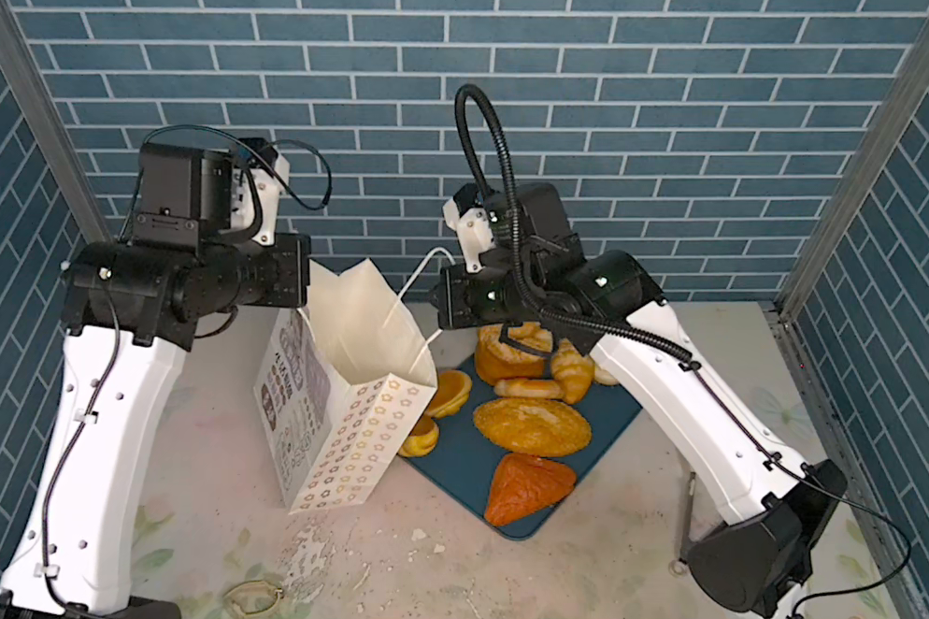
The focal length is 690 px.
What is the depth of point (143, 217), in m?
0.505
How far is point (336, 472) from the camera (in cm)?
87.6
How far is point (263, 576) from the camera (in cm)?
92.3
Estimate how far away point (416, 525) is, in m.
0.977
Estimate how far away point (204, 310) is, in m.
0.502
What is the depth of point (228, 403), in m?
1.114
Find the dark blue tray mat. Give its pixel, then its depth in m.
(500, 458), 1.016 m
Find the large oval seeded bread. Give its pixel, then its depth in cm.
(504, 423), 101.8 cm
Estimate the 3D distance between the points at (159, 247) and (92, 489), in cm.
18.3
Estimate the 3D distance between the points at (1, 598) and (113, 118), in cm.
80.3
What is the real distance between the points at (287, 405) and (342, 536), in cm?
20.1
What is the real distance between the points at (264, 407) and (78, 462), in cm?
54.4
